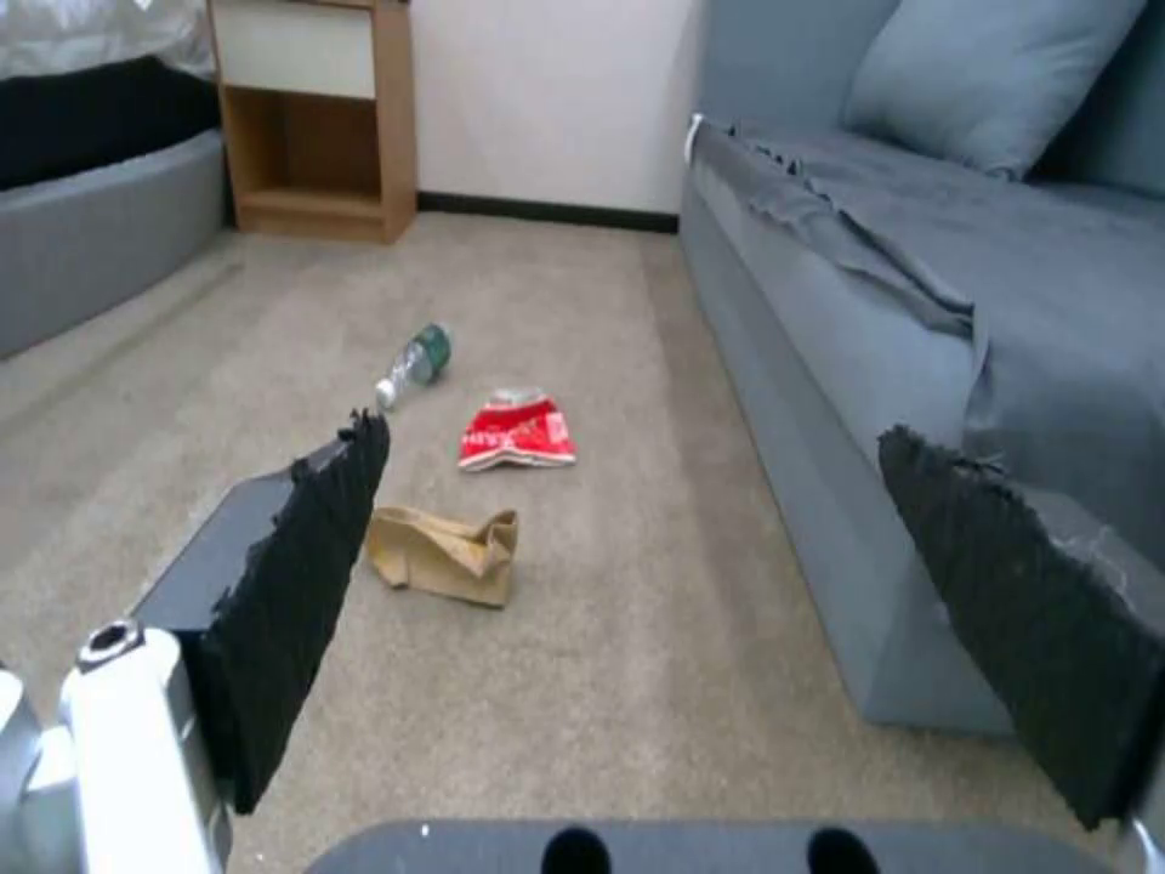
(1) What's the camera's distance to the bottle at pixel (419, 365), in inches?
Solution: 38.5 in.
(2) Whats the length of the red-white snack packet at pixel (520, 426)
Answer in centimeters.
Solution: 14.9 cm.
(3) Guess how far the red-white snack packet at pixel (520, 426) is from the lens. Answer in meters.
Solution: 0.875 m.
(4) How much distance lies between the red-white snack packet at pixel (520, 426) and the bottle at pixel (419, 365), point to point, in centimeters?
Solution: 21.9 cm.
